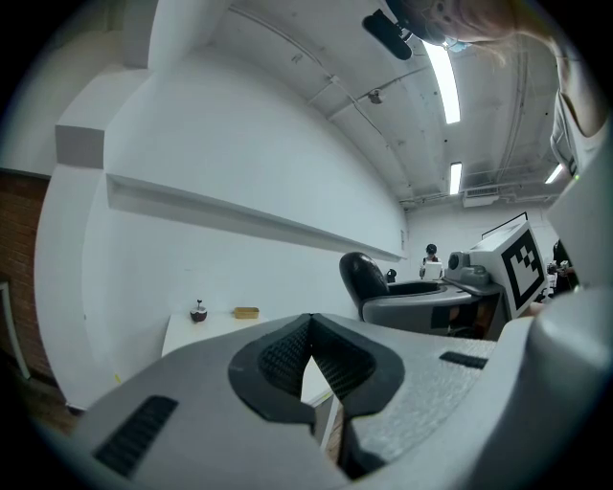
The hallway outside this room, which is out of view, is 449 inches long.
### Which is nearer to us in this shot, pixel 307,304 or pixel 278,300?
pixel 278,300

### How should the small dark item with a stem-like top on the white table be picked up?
Grip it gently around its sides and lift it straight up so it doesn't tip over.

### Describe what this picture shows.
A wide-angle view past gripper jaws shows a white table with a small dark item and a yellowish-tan item on it, in a white-walled room with ceiling lights, a second gripper-like device and part of a person at the upper right.

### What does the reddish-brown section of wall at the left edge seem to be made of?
It seems to be made of brick.

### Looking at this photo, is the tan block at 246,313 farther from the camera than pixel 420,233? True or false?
false

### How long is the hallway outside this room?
The hallway is 449 inches long.

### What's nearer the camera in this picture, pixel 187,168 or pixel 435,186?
pixel 187,168

